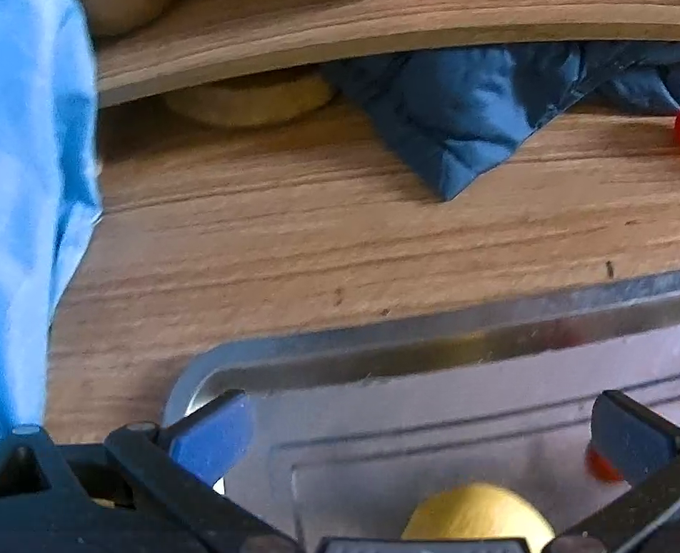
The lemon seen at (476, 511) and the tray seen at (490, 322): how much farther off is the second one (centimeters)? Measured from the camera, the tray seen at (490, 322) sits behind the lemon seen at (476, 511) by 5.7 cm.
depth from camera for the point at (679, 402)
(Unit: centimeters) In camera coordinates, the point at (679, 402) has a depth of 19.0 cm.
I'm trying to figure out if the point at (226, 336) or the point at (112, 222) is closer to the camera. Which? Measured from the camera, the closer of the point at (226, 336) and the point at (112, 222) is the point at (226, 336).
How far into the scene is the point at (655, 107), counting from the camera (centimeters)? The distance from the camera to the point at (655, 107) is 24.2 cm.
